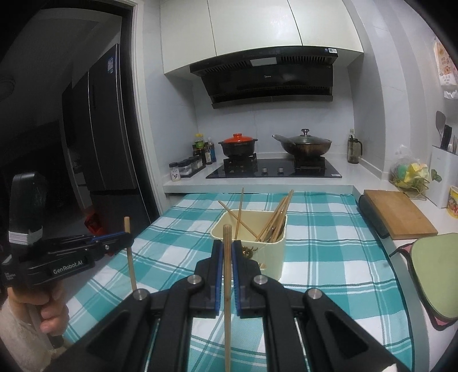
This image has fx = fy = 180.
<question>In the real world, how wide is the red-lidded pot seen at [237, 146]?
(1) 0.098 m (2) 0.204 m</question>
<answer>(2)</answer>
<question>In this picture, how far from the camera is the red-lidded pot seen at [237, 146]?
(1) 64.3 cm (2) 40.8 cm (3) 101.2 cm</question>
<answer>(3)</answer>
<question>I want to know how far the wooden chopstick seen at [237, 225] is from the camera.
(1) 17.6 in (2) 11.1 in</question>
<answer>(1)</answer>
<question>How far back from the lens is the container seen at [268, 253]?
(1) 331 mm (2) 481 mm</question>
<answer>(1)</answer>
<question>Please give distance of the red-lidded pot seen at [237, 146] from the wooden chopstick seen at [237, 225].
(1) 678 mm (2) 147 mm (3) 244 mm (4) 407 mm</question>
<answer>(1)</answer>
